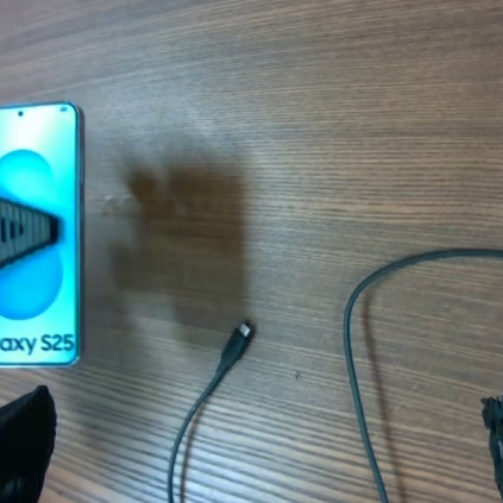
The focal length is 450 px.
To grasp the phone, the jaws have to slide left.
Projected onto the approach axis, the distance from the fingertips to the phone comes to 5.4 inches.
